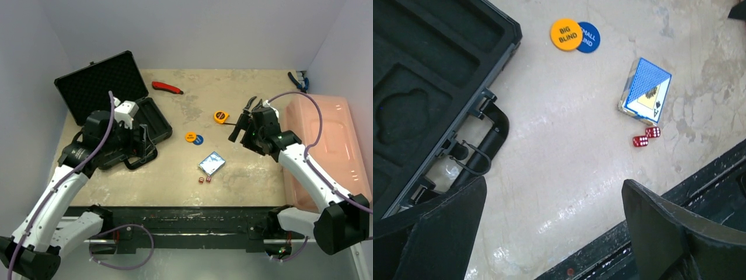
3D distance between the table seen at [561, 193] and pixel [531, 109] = 129 millimeters
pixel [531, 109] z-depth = 363 millimeters
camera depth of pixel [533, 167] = 358 millimeters
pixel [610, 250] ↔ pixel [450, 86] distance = 323 millimeters
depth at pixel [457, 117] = 282 millimeters
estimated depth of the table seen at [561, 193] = 368 millimeters
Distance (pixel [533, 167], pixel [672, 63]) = 307 millimeters
